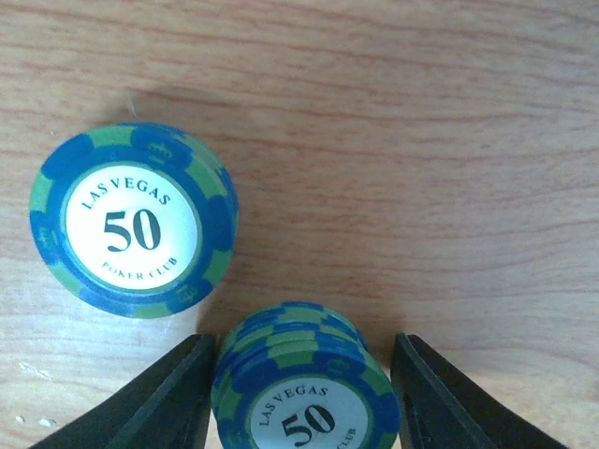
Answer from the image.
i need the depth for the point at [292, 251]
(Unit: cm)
I'd say 8.9 cm.
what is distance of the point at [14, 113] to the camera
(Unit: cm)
Roughly 7.7 cm.
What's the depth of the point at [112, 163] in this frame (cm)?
About 6.8 cm from the camera.
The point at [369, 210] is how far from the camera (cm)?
The camera is 8.6 cm from the point at [369, 210].
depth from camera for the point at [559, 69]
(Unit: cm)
Its depth is about 7.7 cm.
